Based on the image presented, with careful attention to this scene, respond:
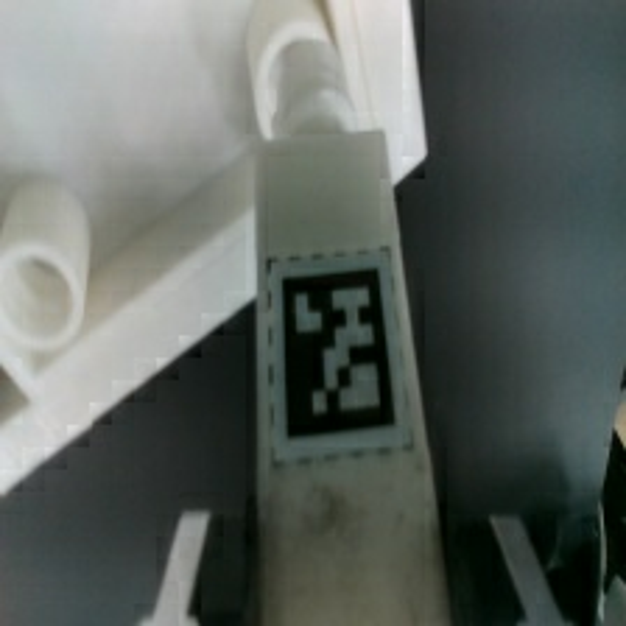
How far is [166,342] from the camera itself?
20.2cm

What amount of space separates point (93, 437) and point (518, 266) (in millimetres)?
265

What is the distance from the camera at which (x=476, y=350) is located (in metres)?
0.309

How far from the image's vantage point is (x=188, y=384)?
0.254m

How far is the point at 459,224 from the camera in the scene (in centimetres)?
25.9

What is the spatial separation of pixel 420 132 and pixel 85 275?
0.481ft

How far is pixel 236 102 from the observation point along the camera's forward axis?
19.6cm

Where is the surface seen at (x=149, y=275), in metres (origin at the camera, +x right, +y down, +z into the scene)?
(-0.073, -0.008, 0.193)

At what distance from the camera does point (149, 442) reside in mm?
265

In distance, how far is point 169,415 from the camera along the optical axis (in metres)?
0.260

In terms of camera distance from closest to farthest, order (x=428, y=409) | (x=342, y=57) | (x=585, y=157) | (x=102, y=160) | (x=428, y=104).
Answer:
(x=342, y=57)
(x=102, y=160)
(x=428, y=104)
(x=585, y=157)
(x=428, y=409)

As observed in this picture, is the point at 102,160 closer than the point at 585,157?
Yes

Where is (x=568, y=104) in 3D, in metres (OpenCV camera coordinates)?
(0.139, -0.063, 0.245)

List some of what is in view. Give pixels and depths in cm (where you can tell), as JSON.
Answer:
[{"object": "leg", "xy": [336, 280]}, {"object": "round socket", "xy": [294, 57]}, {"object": "panel", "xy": [127, 350], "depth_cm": 19.9}]

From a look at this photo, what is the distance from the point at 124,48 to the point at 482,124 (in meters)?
0.175

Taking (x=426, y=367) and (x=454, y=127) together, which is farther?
(x=426, y=367)

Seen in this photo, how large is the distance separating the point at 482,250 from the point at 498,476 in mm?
161

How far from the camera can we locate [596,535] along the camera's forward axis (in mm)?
455
